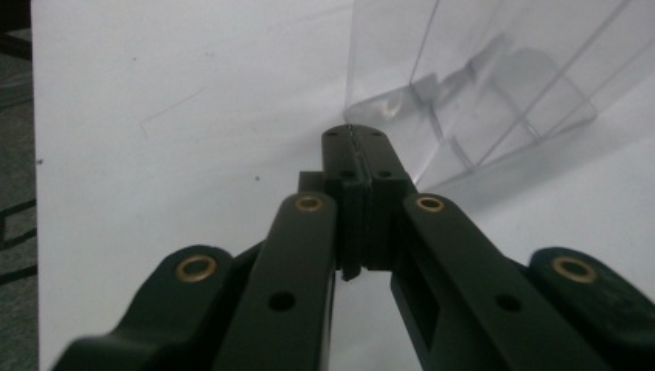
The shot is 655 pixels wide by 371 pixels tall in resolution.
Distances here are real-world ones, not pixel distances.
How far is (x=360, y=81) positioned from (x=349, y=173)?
10.4 centimetres

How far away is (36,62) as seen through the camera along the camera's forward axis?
0.590ft

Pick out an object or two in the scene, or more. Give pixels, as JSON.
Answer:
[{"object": "organiser", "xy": [479, 85]}]

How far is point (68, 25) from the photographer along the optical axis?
0.193 m

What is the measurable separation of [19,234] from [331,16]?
0.902 m

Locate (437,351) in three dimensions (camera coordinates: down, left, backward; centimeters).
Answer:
(3.3, -2.2, -6.6)

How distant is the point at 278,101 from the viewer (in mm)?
174

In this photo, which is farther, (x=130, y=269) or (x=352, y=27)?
(x=352, y=27)

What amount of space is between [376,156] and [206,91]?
0.380 feet

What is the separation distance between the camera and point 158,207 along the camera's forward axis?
14.6cm

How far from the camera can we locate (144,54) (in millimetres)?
186

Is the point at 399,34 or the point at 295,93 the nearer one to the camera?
the point at 295,93

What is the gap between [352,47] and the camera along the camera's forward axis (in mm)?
193

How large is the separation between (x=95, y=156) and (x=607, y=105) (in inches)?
10.14

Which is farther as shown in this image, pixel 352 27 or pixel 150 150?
pixel 352 27

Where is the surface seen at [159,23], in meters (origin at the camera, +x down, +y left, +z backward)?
(-0.096, 0.099, -0.197)

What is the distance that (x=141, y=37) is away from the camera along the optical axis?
191 millimetres

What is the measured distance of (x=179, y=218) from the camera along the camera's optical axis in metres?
0.144
